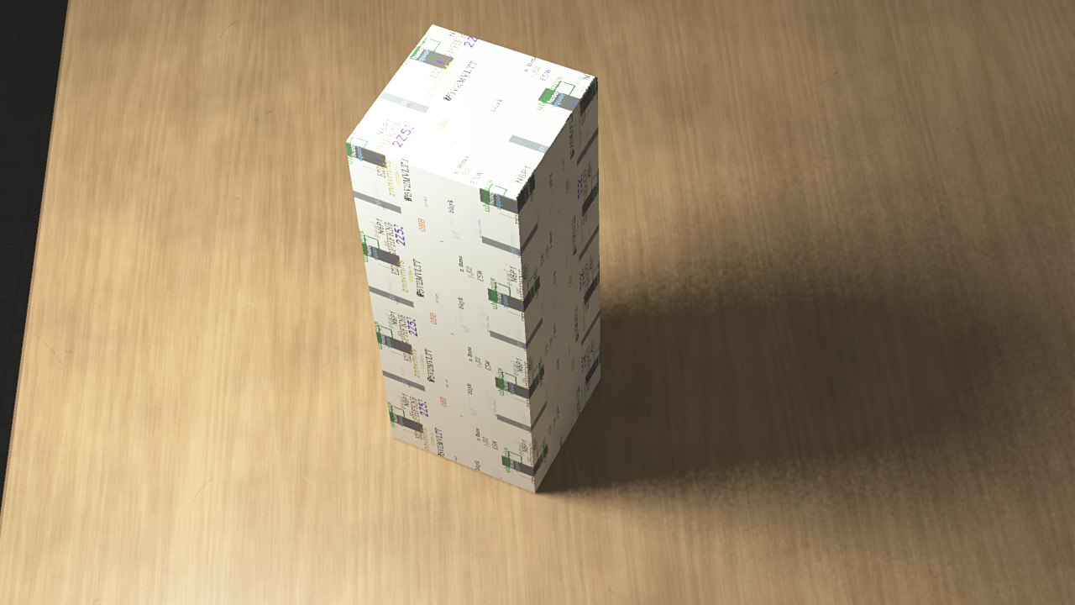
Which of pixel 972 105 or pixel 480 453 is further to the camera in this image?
pixel 972 105

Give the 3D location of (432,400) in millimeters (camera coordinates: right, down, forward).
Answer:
(-44, 41, 803)

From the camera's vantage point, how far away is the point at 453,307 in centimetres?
74.2

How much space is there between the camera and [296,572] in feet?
2.630

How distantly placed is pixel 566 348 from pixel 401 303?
7.7cm

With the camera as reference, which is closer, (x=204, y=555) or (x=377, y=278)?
(x=377, y=278)

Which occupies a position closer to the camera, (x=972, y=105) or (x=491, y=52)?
(x=491, y=52)

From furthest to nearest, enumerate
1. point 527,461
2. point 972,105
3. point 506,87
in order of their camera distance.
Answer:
point 972,105
point 527,461
point 506,87

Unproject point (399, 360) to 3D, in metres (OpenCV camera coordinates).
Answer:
(-0.058, 0.024, 0.791)

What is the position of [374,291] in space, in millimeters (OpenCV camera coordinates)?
(-65, -5, 760)

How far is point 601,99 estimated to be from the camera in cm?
97.0

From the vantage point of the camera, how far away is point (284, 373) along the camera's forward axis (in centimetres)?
86.7

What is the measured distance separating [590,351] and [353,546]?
5.22 inches

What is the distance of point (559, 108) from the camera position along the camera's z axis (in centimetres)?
70.0

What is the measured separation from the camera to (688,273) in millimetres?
896

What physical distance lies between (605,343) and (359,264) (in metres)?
0.127

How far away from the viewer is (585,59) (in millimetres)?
988

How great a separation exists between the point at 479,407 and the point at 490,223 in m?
0.123

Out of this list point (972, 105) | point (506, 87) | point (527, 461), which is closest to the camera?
point (506, 87)

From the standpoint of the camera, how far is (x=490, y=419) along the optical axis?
0.793 metres

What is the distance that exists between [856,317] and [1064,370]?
0.096 metres

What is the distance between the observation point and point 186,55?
0.999 metres

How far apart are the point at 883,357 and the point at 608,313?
0.418ft
